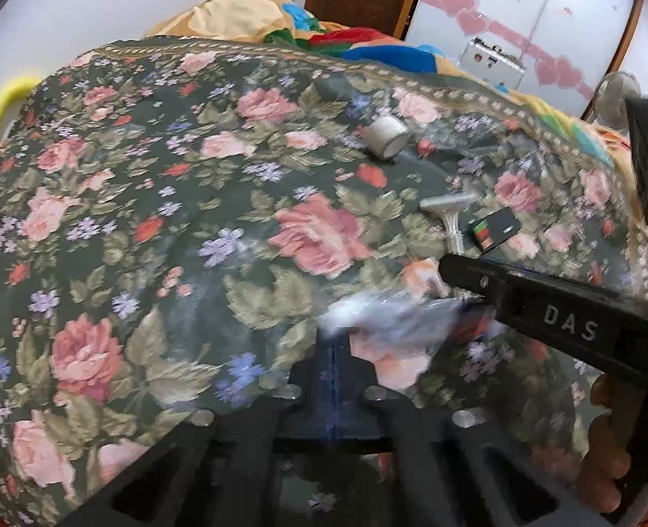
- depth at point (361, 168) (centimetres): 22
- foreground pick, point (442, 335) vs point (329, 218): point (442, 335)
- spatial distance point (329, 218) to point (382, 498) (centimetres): 16
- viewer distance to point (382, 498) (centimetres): 9
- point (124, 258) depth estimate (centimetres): 14
